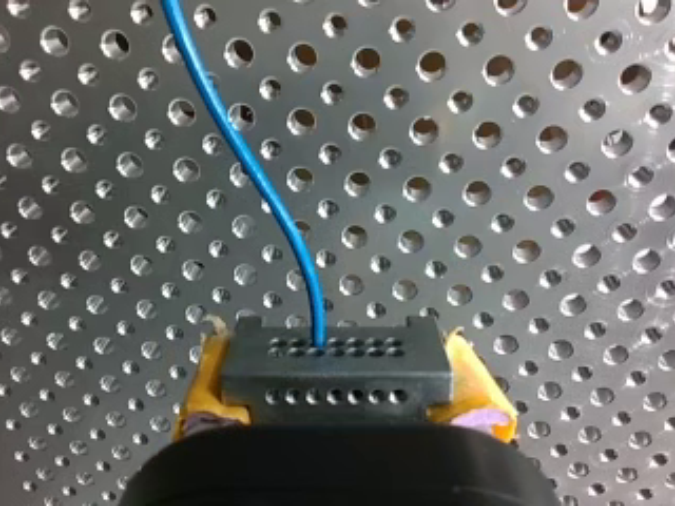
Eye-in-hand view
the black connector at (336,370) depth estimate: 12 cm
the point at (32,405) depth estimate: 29 cm
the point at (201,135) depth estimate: 22 cm
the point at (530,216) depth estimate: 22 cm
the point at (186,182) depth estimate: 22 cm
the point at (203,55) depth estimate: 20 cm
